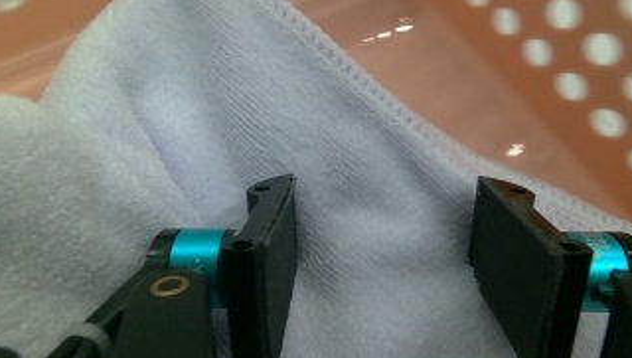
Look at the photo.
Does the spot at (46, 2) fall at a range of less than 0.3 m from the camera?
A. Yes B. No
A
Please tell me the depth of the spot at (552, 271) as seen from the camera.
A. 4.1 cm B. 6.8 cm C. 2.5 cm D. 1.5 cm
B
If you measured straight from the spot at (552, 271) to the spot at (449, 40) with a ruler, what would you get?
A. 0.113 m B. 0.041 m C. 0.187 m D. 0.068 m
A
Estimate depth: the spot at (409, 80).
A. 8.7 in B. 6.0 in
B
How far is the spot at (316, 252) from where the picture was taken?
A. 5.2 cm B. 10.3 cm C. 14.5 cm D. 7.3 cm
B
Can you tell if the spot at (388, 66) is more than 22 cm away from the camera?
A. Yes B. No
B
